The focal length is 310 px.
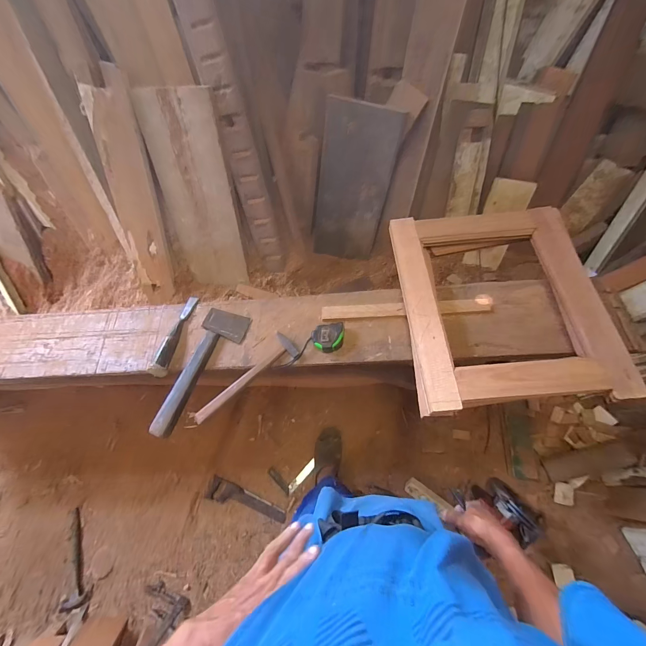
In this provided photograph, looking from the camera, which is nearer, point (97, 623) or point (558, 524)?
point (97, 623)

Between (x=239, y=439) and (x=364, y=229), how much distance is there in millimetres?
1053

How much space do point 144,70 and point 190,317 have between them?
808mm

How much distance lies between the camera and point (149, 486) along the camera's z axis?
1.301 metres

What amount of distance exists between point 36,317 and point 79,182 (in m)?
0.624

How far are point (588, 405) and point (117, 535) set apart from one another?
1.986 meters

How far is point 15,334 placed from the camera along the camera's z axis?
0.875 m

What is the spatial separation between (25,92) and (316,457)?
1678mm

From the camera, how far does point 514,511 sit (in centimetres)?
104.2

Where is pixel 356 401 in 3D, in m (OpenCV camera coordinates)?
(0.147, 0.347, 1.360)

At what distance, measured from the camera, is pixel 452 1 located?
2.738ft

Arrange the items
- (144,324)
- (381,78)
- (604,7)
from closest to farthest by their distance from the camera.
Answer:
(144,324), (381,78), (604,7)

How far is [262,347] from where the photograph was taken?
0.791 metres

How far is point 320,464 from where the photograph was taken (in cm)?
131.4

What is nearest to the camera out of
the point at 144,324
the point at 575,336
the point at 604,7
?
the point at 575,336

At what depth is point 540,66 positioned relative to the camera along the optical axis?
1.221m

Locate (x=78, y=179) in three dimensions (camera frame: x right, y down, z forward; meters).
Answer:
(-0.961, -0.565, 1.209)

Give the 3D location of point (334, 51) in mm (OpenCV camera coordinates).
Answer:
(41, -996, 1127)

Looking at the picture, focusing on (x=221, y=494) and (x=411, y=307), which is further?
(x=221, y=494)

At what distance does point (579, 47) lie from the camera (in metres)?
1.256

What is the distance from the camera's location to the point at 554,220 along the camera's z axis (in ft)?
2.534

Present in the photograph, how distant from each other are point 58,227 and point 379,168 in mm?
1559
